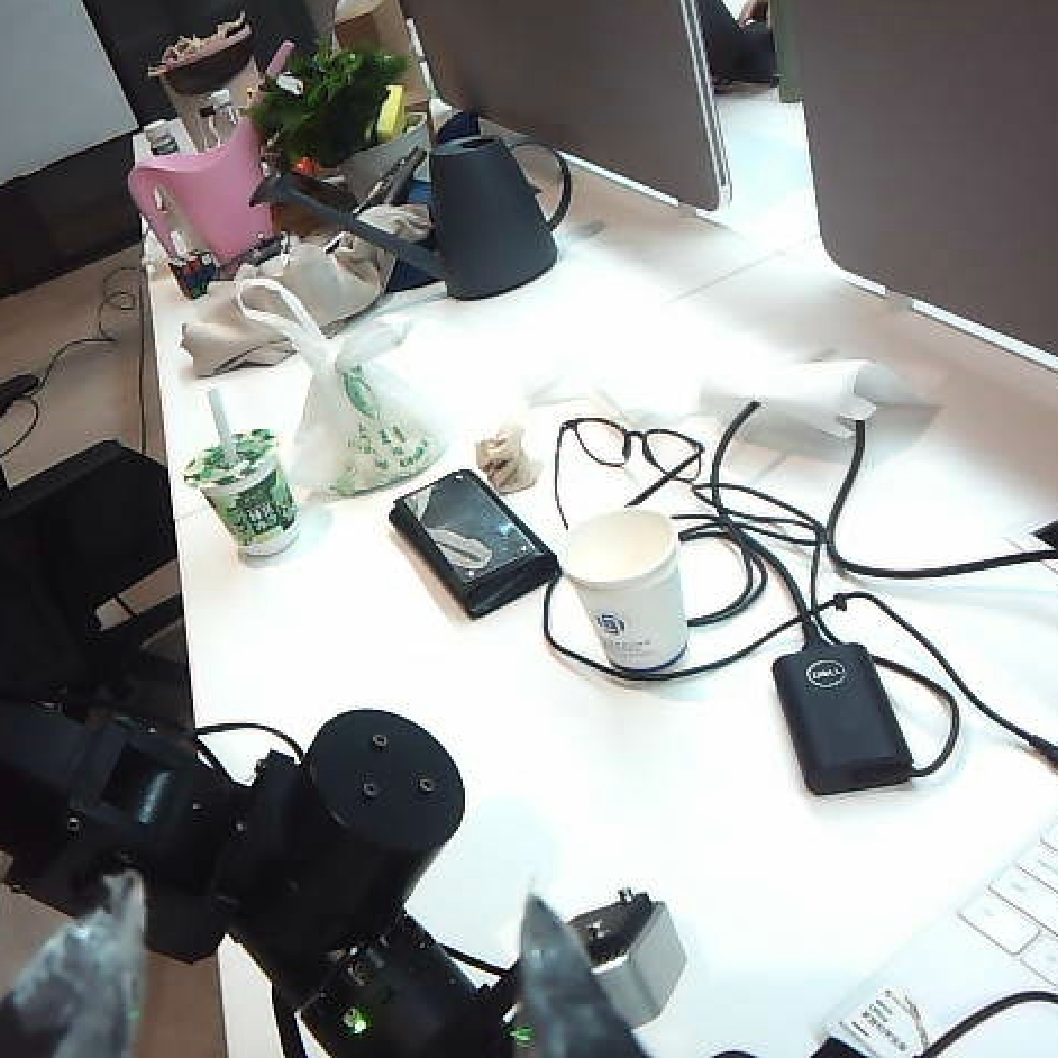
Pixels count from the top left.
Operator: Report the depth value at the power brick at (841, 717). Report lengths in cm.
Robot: 55.7 cm from the camera.
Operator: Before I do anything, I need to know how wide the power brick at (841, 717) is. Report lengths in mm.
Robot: roughly 54 mm
